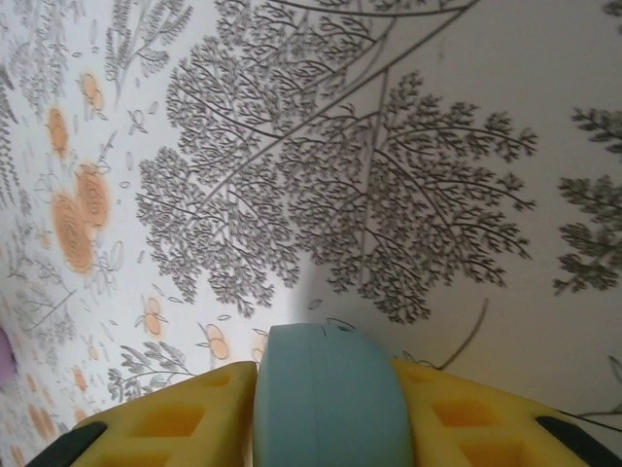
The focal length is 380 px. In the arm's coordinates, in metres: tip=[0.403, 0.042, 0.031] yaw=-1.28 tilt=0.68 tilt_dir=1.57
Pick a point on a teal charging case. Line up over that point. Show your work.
Teal charging case: pixel (326, 422)
Where the gripper would land: (356, 345)
Error right in the picture ≈ 0.016 m, ignoring height (the point only appears left of the landing spot because of the viewpoint)
Error up in the picture ≈ 0.010 m, ignoring height (the point only appears below the landing spot because of the viewpoint)
Picture right, in the arm's axes = (cos(yaw), sin(yaw)) = (cos(-1.28), sin(-1.28)) = (0.287, -0.958)
Picture up, in the arm's axes = (-sin(yaw), cos(yaw)) = (0.958, 0.287)
Move = error right · picture right + error up · picture up = 0.016 · (0.287, -0.958) + 0.010 · (0.958, 0.287) = (0.014, -0.012) m
Target = tip + move = (0.403, 0.042) + (0.014, -0.012) = (0.417, 0.030) m
Length of the move = √(0.014² + (-0.012)²) = 0.018 m
Lined up before the move (within 0.02 m)? 0.018 < 0.02, so yes
